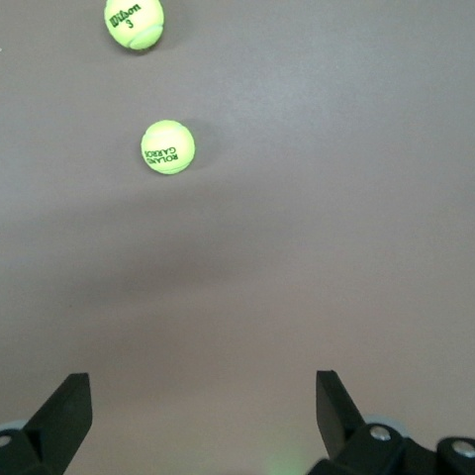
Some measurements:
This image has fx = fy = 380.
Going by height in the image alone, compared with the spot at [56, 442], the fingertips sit higher.
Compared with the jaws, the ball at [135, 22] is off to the left.
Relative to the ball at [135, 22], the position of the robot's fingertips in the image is lower.
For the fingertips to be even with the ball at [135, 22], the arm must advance 305 mm.
